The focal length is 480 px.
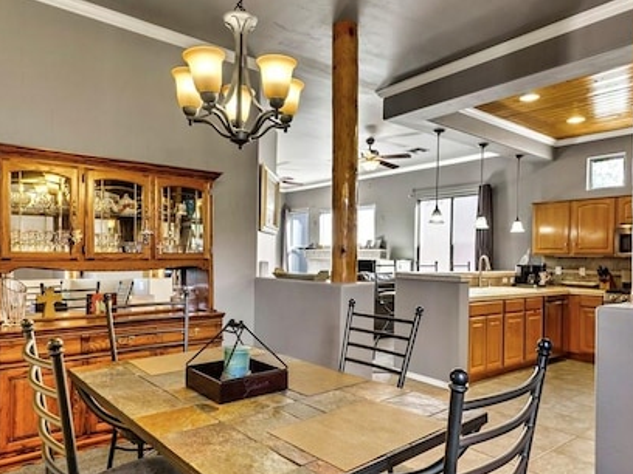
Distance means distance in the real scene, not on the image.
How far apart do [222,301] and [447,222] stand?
5788 millimetres

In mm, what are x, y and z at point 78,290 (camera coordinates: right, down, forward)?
(-1699, 383, 3461)

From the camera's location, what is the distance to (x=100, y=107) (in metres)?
3.60

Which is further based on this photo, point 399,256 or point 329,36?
point 399,256

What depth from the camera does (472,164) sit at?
8299 mm

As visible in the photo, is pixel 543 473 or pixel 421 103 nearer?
pixel 543 473

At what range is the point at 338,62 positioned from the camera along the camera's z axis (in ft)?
12.4

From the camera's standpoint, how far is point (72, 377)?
6.91ft

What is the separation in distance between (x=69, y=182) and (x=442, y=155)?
6433 millimetres

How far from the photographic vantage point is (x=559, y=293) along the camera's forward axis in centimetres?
590

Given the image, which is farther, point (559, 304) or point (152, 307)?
point (559, 304)

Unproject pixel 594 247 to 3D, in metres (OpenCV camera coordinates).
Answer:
(3.67, 0.13, 6.37)

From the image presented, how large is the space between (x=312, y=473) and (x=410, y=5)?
3.29 meters

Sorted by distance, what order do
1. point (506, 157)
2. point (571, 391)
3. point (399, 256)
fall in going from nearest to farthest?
point (571, 391) < point (506, 157) < point (399, 256)

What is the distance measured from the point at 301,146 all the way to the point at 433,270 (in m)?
3.49

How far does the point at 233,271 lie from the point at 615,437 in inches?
119

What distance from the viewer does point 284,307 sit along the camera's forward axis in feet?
13.5

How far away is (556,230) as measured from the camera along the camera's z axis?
6838 mm

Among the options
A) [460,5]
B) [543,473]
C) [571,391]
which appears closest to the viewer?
[543,473]

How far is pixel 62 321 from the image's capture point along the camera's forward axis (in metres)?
3.15

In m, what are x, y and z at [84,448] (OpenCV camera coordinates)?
(-1.46, 1.34, 3.05)

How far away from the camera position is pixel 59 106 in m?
3.42

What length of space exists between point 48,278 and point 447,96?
12.0 feet
